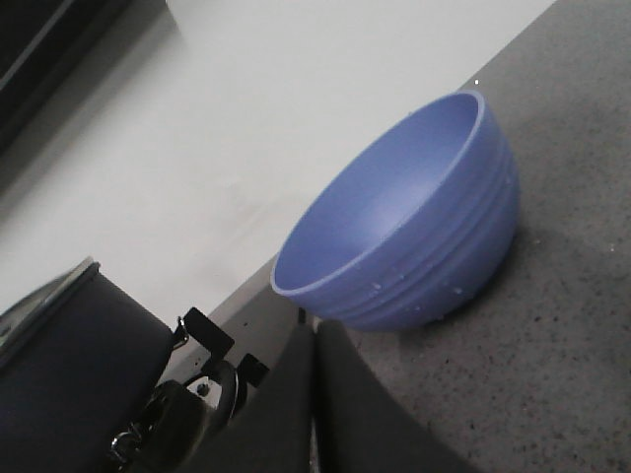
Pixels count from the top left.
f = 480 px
Question: Distance of pixel (151, 252) from the lens? Use centimeters. Round it. Answer in JSON.
Answer: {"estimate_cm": 61}

Question: Distance of pixel (504, 53) from the lens? Use centimeters. Round it. Answer in JSON.
Answer: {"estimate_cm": 52}

Question: Distance of pixel (42, 120) from the lens? Use centimeters. Round it. Answer in JSON.
Answer: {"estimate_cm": 55}

Question: Distance of pixel (598, 379) from the lens? Use centimeters. Round it. Answer in JSON.
Answer: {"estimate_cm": 17}

Question: Distance of pixel (63, 91) from the lens? Use centimeters. Round it. Answer in JSON.
Answer: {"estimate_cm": 54}

